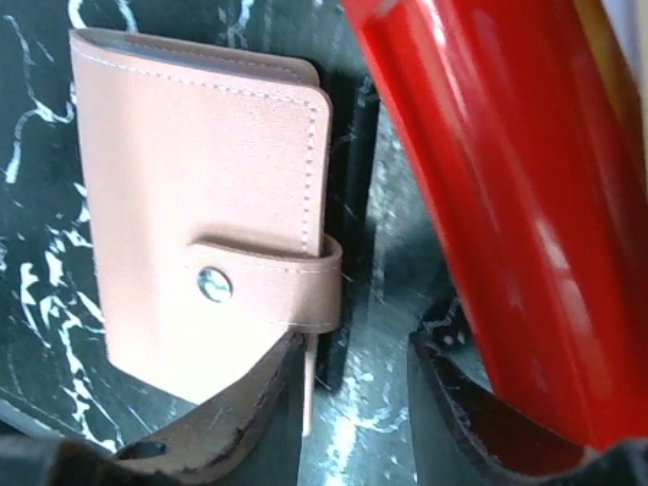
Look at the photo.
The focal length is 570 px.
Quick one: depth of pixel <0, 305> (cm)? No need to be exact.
About 25 cm

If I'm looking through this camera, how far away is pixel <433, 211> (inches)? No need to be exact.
About 4 in

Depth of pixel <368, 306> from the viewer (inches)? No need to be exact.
About 6 in

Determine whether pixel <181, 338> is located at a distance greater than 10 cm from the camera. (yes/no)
Yes

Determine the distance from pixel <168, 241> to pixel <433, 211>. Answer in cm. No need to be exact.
About 8 cm

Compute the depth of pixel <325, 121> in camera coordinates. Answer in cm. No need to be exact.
About 12 cm

